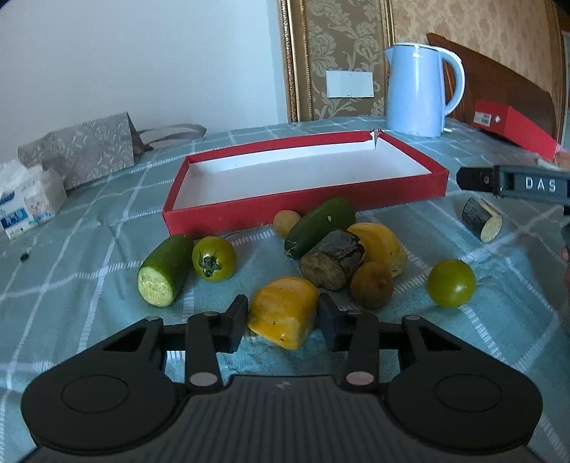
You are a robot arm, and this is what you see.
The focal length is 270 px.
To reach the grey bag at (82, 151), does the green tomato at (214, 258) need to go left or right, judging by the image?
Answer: left
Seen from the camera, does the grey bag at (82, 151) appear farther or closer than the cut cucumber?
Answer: farther
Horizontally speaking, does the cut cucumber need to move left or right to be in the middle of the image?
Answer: right
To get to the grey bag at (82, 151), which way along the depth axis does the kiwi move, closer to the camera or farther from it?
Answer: farther
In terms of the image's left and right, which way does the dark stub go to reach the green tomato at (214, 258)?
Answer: left
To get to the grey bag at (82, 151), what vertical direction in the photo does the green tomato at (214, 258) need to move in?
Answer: up
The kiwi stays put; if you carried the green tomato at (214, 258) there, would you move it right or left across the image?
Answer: right
